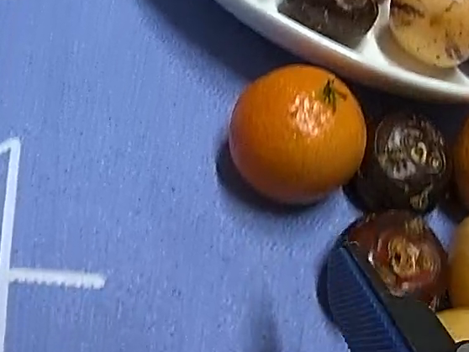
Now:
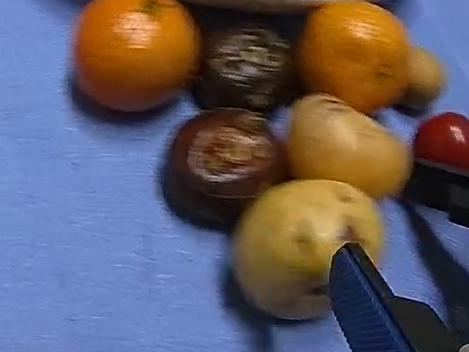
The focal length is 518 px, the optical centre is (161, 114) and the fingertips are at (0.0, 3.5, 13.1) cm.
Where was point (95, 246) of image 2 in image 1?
out of view
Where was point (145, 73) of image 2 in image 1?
[313, 166]
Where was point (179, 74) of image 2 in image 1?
[347, 170]
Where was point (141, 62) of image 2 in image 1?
[311, 155]
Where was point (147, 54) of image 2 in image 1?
[319, 147]
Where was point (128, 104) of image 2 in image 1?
[289, 196]
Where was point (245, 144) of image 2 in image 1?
[412, 255]
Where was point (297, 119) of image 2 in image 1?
[464, 237]
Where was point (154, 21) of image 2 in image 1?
[329, 111]
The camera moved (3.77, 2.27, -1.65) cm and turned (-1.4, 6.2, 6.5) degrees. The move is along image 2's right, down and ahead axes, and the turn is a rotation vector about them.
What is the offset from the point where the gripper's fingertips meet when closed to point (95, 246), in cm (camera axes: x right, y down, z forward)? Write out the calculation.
Match in image 1: out of view, so can't triangulate
Depth by eye ≈ 16.2 cm
Right of the camera ≈ -2.1 cm
Down from the camera ≈ 4.3 cm
Offset = (right, down, depth) - fingertips = (-2.1, 4.3, 16.2) - (0.0, 3.5, 13.1) = (-2.1, 0.8, 3.1) cm
Between the fingers? no
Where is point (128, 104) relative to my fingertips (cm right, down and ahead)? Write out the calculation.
Match in image 1: (289, 196)
Lens distortion: small
With the camera's turn undone = (289, 196) rotated by (1.4, -6.2, -6.5) degrees = (238, 170)
Shift in x = 238 - 128 = 110 px
Pixels from centre = 238 - 161 = 77 px
Depth = (focal length × move right - pixels from centre × move ahead) / shift = (518 × 3.77 - 77 × (-1.65)) / 110 = (1952.86 - (-127.05)) / 110 = 2079.91 / 110 = 18.9 cm
Right of the camera = (x - centre x) × depth / focal length = (128 - 161) × 18.9 / 518 = -1.2 cm
Down from the camera = (y - centre y) × depth / focal length = (104 - 114) × 18.9 / 518 = -0.4 cm
Offset = (right, down, depth) - fingertips = (-1.2, -0.4, 18.9) - (0.0, 3.5, 13.1) = (-1.2, -3.9, 5.8) cm
Between the fingers? no
